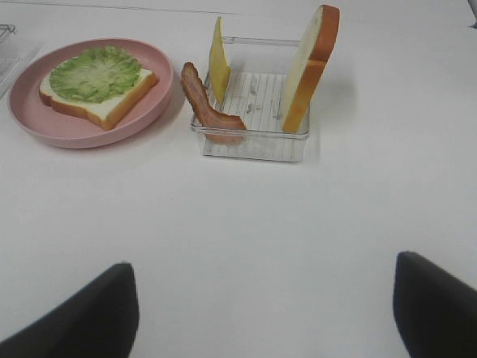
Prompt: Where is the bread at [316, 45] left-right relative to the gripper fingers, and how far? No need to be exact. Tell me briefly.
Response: From here, 7 centimetres to the right.

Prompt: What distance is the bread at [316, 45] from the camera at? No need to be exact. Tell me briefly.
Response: Estimated at 42 centimetres.

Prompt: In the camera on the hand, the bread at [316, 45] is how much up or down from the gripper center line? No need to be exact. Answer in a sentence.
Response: I'd say 5 centimetres up.

